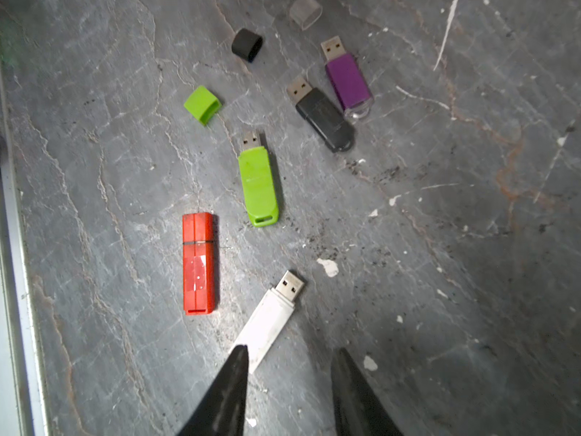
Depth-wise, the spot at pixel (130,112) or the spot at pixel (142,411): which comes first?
The spot at pixel (142,411)
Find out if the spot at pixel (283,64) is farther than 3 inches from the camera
Yes
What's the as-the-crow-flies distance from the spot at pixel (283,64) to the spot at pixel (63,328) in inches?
8.5 inches
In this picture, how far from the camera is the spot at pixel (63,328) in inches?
6.3 inches
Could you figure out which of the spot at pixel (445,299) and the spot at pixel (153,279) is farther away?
The spot at pixel (153,279)
